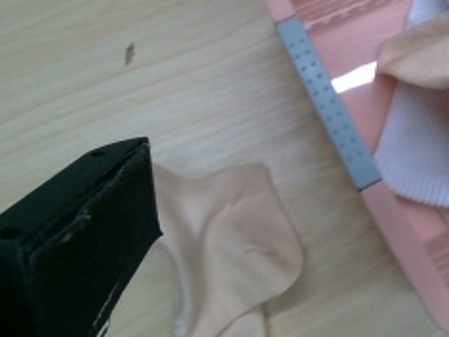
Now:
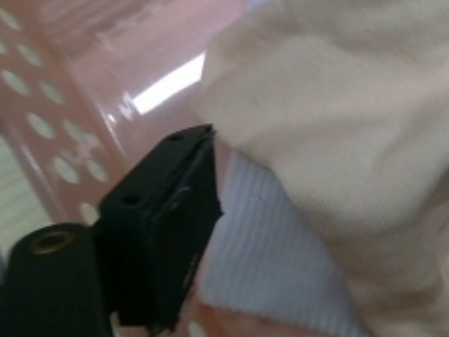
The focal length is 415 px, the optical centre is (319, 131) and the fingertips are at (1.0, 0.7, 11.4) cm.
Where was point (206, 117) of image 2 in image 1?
[396, 71]
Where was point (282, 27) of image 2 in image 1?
[443, 30]
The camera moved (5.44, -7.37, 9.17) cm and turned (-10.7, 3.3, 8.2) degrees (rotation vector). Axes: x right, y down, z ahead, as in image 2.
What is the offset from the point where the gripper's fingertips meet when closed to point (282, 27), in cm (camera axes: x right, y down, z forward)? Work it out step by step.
Same point in image 1: (443, 30)
Lens distortion: small
With the camera's turn undone = (443, 30) rotated by (10.7, -3.3, -8.2) degrees = (403, -71)
Parallax in x = 403 - 282 = 121 px
Pixels from centre = 403 - 319 = 84 px
Depth = (focal length × move right - pixels from centre × move ahead) / parallax = (415 × 5.44 - 84 × 9.17) / 121 = (2257.6 - 770.28) / 121 = 1487.32 / 121 = 12.3 cm
Right of the camera = (x - centre x) × depth / focal length = (282 - 319) × 12.3 / 415 = -1.1 cm
Down from the camera = (y - centre y) × depth / focal length = (27 - 131) × 12.3 / 415 = -3.1 cm
Offset = (right, down, depth) - fingertips = (-1.1, -3.1, 12.3) - (1.0, 0.7, 11.4) = (-2.1, -3.8, 0.9) cm
Between the fingers? no
